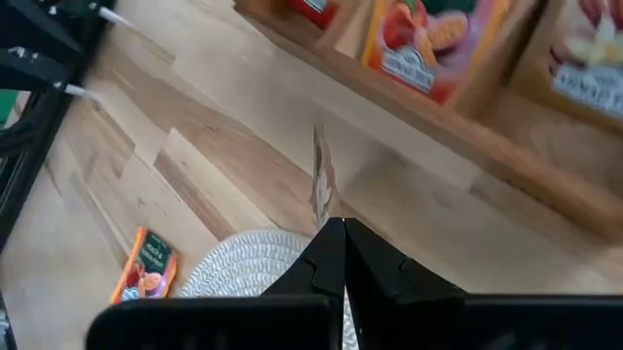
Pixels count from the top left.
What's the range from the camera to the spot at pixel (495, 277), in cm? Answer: 15.4 cm.
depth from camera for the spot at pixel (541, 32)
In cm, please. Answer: 12.7 cm.
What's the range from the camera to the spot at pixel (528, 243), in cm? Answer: 15.0 cm.
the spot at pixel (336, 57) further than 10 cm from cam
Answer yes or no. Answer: Yes.
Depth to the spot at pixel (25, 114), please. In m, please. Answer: 0.429 m.
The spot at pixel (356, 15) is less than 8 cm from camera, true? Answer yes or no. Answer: No.
